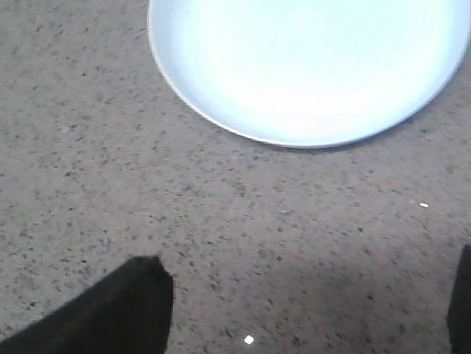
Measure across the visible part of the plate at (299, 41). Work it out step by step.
True size ≈ 17.8 cm
Opposite edges: (150, 42), (467, 42)
Size in pixels = 467 - 150 = 317 px
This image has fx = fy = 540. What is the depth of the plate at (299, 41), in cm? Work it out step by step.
Depth = focal length * true size / size in pixels = 540 * 17.8 / 317 = 30.3 cm
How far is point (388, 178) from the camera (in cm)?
28.6
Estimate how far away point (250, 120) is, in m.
0.30
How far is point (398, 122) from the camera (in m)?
0.28
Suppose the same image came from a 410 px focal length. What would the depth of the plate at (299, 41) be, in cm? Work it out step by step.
Depth = focal length * true size / size in pixels = 410 * 17.8 / 317 = 23.0 cm
